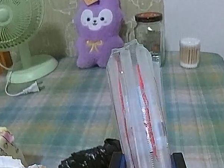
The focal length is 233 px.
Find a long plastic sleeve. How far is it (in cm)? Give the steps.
Pixel: (143, 121)
Opposite edges: (119, 131), (163, 122)
Size in the image = √((163 - 119)² + (131 - 122)²) = 45 px
Physical size ≈ 2.4 cm
Distance from the camera = focal length · physical size / size in the image = 233 · 2.4 / 45 = 12.4 cm
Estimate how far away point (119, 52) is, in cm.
14.5
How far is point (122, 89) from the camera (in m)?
0.131
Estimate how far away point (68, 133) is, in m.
0.406
